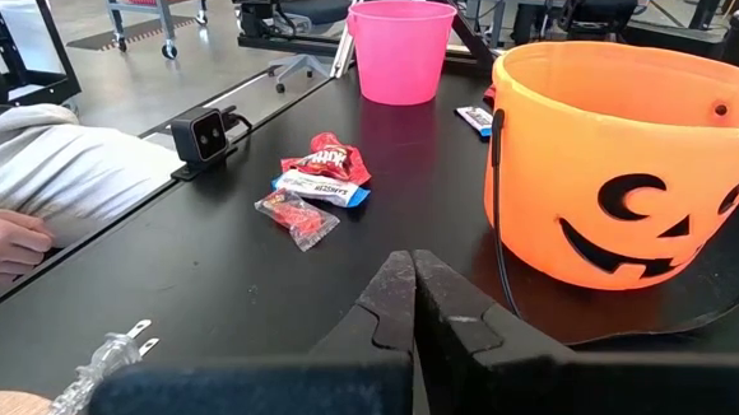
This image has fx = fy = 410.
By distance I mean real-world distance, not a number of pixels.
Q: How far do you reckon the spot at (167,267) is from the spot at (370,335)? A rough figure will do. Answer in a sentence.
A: The segment joining the spot at (167,267) and the spot at (370,335) has a length of 279 mm.
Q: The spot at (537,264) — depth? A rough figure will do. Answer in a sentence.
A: Relative to the camera, the spot at (537,264) sits at a depth of 305 mm.
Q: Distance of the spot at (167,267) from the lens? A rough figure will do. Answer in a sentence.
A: Along the camera's viewing axis, the spot at (167,267) is 299 mm out.
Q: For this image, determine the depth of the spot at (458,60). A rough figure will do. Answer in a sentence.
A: The spot at (458,60) has a depth from the camera of 741 mm.
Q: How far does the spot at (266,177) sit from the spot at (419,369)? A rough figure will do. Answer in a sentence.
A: The estimated distance from the spot at (266,177) to the spot at (419,369) is 252 mm.
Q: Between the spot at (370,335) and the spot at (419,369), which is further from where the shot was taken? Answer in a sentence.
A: Between the spot at (419,369) and the spot at (370,335), the greater distance from the camera belongs to the spot at (419,369).
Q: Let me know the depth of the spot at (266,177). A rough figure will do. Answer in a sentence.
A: From the lens, the spot at (266,177) is about 410 mm away.
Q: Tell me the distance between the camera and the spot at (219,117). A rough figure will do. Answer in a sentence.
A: The picture puts the spot at (219,117) at a depth of 427 mm.
